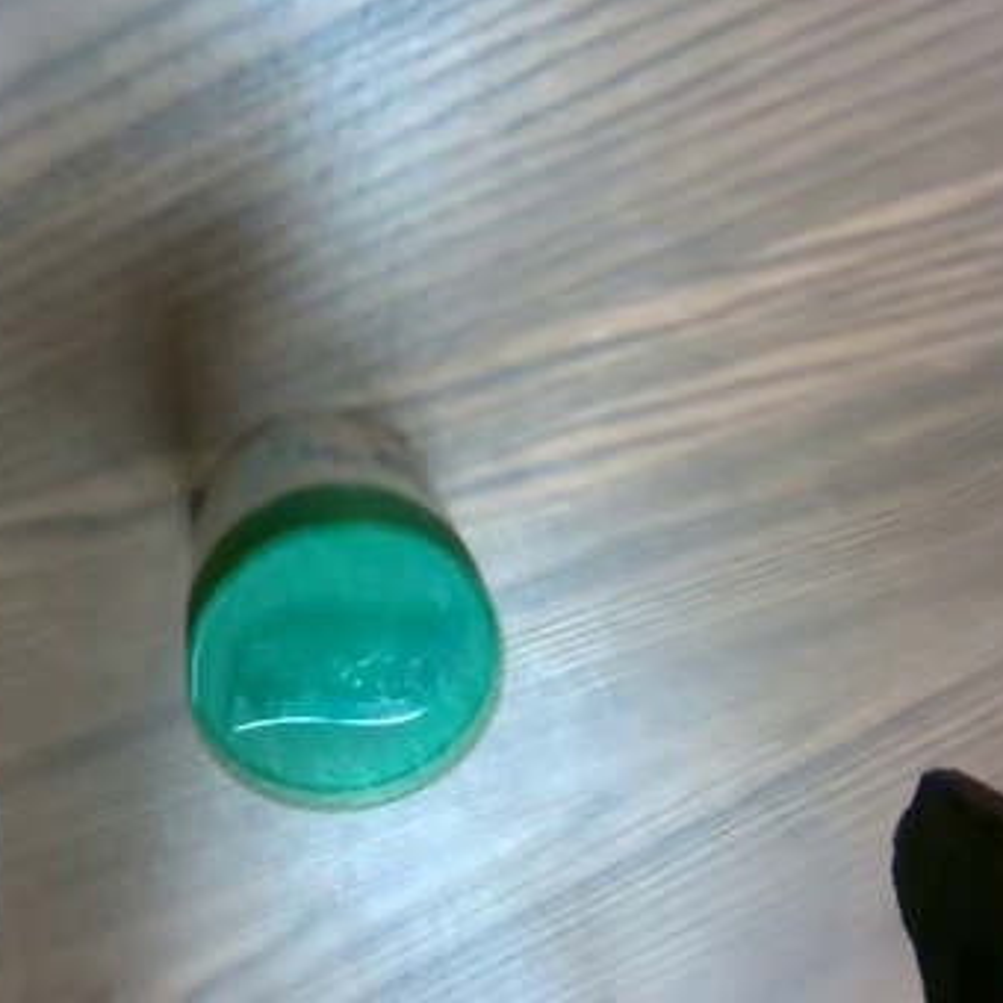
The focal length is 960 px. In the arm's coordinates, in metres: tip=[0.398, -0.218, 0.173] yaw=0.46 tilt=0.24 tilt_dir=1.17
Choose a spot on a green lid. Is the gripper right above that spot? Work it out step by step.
Green lid: at (346, 632)
Where the gripper would land: (333, 490)
Error right in the picture ≈ 0.002 m
Error up in the picture ≈ -0.028 m
Picture right, in the arm's axes = (cos(yaw), sin(yaw)) = (cos(0.46), sin(0.46)) = (0.896, 0.444)
Picture up, in the arm's axes = (-sin(yaw), cos(yaw)) = (-0.444, 0.896)
Move = error right × picture right + error up × picture up = 0.002 × (0.896, 0.444) + (-0.028) × (-0.444, 0.896) = (0.014, -0.024) m
New position = tip + move = (0.398, -0.218) + (0.014, -0.024) = (0.412, -0.242) m
Length of the move = √(0.014² + (-0.024)²) = 0.028 m
Lined up (within 0.02 m)? 0.028 ≥ 0.02, so no
